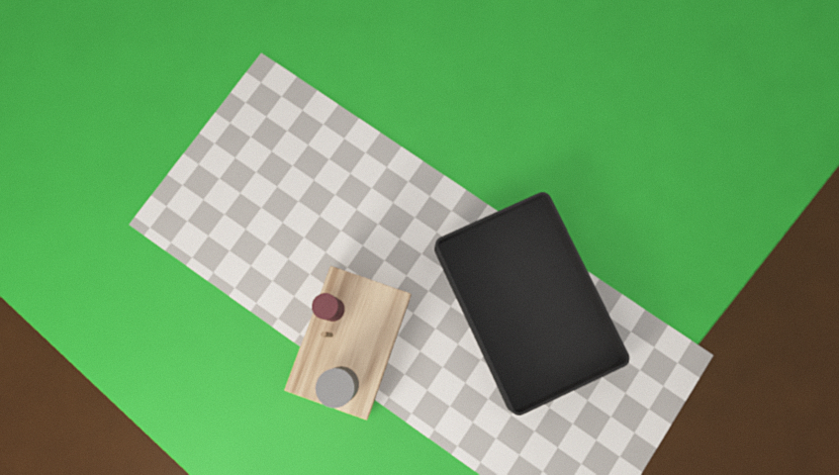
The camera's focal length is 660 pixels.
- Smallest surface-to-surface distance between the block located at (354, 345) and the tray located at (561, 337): 3.7 centimeters
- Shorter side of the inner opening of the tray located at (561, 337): 11.1 centimeters
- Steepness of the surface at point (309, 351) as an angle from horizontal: 0 deg
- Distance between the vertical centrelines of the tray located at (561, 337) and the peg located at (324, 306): 17.7 centimeters
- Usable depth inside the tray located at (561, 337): 2.5 centimeters
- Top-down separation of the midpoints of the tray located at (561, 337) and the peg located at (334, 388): 18.4 centimeters
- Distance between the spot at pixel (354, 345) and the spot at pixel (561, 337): 19.0 centimeters
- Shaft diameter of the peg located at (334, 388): 3.1 centimeters
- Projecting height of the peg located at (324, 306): 5.4 centimeters
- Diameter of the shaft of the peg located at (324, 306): 2.1 centimeters
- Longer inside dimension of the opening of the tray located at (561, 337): 16.7 centimeters
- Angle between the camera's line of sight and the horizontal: 81 deg
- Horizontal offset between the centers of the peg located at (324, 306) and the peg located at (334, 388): 6.6 centimeters
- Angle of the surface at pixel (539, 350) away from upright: 90 deg
